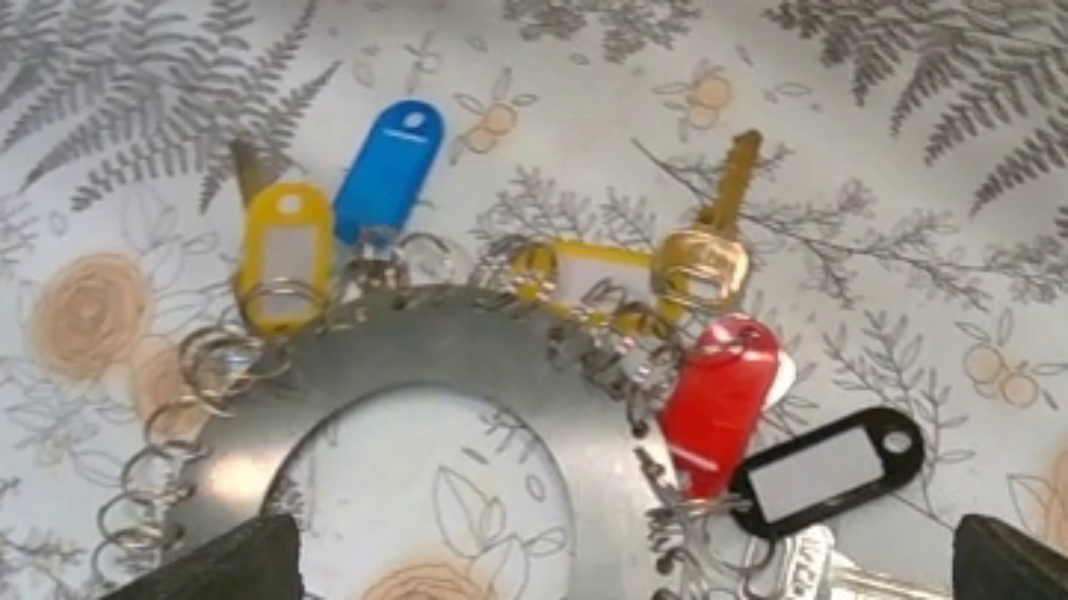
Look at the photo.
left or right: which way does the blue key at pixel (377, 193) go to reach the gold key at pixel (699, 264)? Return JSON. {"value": "right"}
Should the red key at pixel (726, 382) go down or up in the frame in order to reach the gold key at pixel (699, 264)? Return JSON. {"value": "up"}
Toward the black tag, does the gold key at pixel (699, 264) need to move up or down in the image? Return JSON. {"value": "down"}
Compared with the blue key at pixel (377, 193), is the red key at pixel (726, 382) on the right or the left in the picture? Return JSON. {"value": "right"}
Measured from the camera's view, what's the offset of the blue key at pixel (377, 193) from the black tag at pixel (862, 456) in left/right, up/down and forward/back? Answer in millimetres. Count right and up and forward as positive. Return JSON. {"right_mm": -126, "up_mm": 71, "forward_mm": 48}
